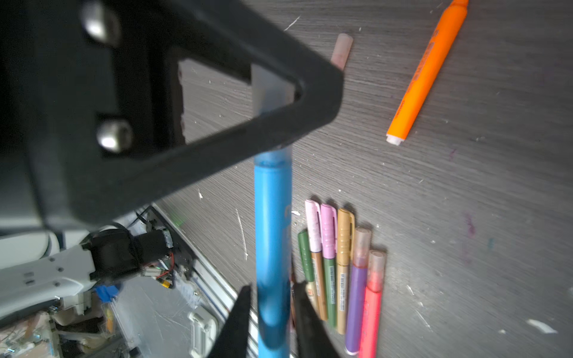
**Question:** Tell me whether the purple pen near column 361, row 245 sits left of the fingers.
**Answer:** no

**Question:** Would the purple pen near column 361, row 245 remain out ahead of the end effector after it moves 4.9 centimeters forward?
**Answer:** yes

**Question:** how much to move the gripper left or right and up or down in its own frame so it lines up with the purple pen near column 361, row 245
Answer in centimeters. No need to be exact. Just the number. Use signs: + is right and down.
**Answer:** (9, 6)

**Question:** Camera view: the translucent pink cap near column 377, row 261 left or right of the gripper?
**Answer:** right

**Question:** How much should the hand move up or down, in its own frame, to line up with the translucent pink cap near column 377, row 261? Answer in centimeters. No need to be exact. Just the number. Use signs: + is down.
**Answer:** 7

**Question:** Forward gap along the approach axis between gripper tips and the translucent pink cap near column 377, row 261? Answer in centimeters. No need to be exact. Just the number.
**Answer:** 8

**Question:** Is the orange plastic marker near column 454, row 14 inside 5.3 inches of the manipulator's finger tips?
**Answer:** no

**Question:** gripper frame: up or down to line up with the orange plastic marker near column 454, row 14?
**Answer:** up

